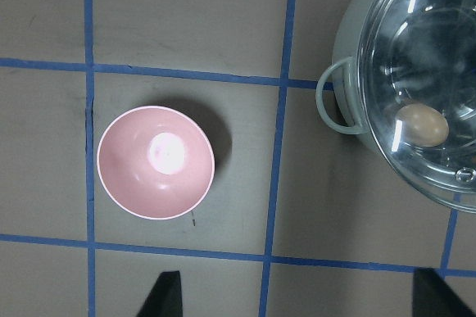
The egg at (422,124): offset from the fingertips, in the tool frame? 15.4 centimeters to the right, then 5.1 centimeters up, then 24.6 centimeters forward
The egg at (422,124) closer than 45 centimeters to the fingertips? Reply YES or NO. YES
